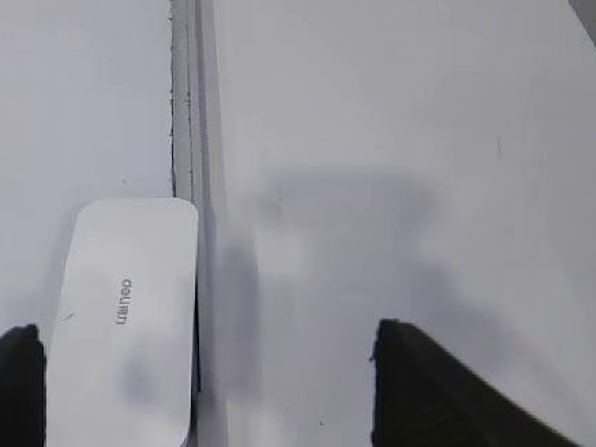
From the hand's current position, the eraser is to the left.
The distance from the camera to the eraser is 279 mm.
